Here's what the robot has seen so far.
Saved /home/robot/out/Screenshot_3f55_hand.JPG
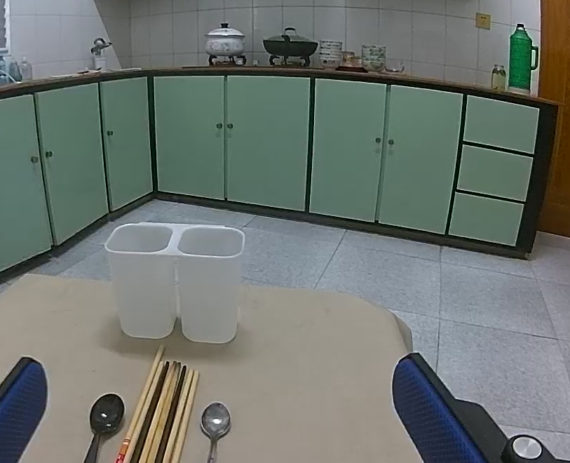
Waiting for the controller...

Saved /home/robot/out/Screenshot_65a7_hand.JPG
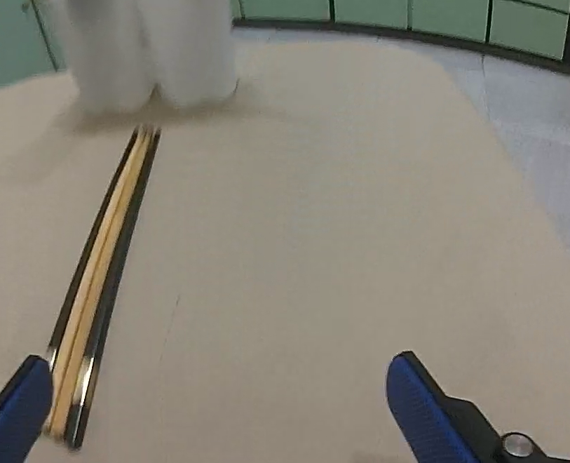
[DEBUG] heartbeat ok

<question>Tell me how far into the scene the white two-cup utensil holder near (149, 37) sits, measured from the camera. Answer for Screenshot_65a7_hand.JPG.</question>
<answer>Relative to the camera, the white two-cup utensil holder near (149, 37) sits at a depth of 1.0 ft.</answer>
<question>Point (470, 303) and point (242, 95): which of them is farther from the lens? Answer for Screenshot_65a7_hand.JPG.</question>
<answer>Out of point (470, 303) and point (242, 95), the one further from the camera is point (242, 95).</answer>
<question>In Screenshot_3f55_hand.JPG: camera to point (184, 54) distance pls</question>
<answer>Point (184, 54) sits 8.9 ft from the camera.</answer>
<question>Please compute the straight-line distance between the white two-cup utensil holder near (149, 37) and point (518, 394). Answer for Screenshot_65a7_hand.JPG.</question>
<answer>The white two-cup utensil holder near (149, 37) and point (518, 394) sit about 1.1 ft from each other.</answer>
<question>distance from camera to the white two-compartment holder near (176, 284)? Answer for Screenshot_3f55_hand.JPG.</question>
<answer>The camera sees the white two-compartment holder near (176, 284) at a depth of 1.5 ft.</answer>
